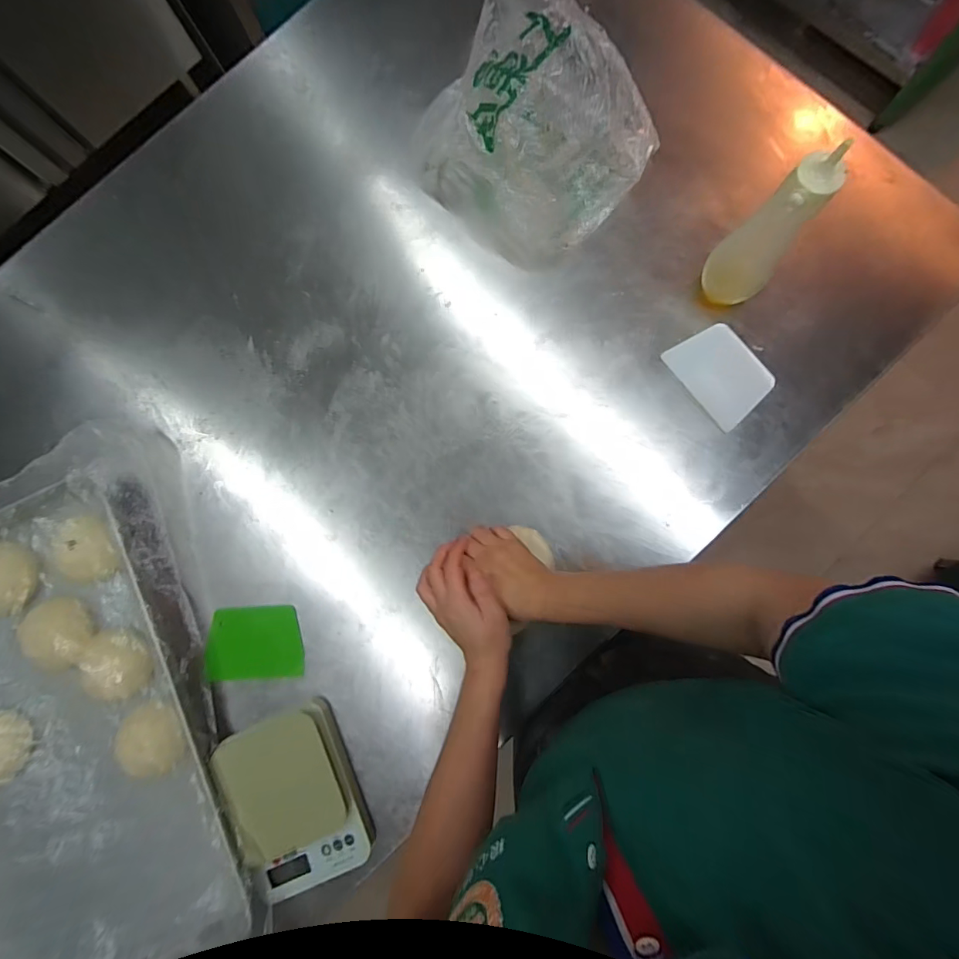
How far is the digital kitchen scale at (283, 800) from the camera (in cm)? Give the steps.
Opposite edges: (263, 719), (325, 883)
Physical size ≈ 21.3 cm
Size in the image = √((325 − 263)² + (883 − 719)²) = 175 px
Focal length ≈ 450 px
Distance = focal length × physical size / size in the image = 450 × 21.3 / 175 = 54.8 cm
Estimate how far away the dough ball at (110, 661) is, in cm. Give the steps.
Opposite edges: (77, 666), (153, 666)
Physical size ≈ 9.7 cm
Size in the image = 153 − 77 = 76 px
Distance = focal length × physical size / size in the image = 450 × 9.7 / 76 = 57.4 cm
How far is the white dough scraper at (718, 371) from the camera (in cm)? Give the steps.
Opposite edges: (689, 337), (752, 410)
Physical size ≈ 12.9 cm
Size in the image = √((752 − 689)² + (410 − 337)²) = 96 px
Distance = focal length × physical size / size in the image = 450 × 12.9 / 96 = 60.5 cm
